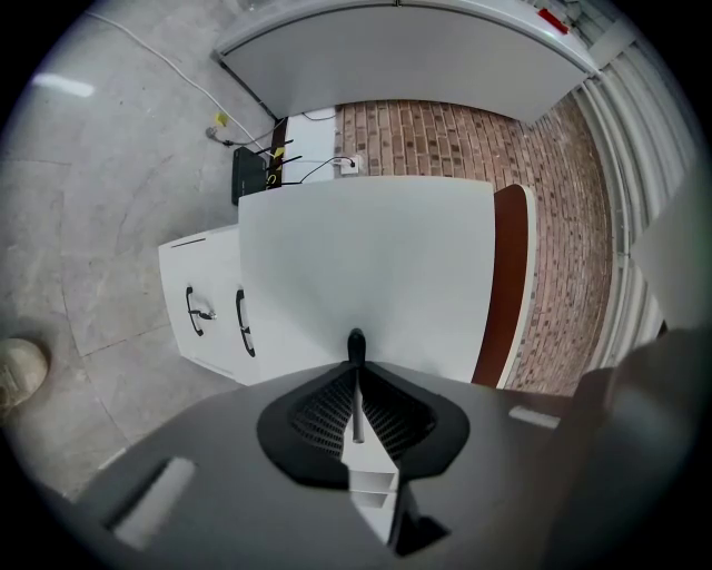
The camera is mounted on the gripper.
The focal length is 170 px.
Which is the closer of the two, the point at [375, 228] or the point at [461, 163]?

Between the point at [375, 228] and the point at [461, 163], the one that comes first in depth is the point at [375, 228].

Depth of the point at [421, 173] from the viewer, in millimeters?

The distance between the camera and the point at [421, 173] comes out to 702 mm.

Estimate the real-world distance between the point at [381, 231] and the point at [421, 173]. (Unit: millimeters)

Between the point at [381, 231] and the point at [421, 173], the distance is 851 mm.

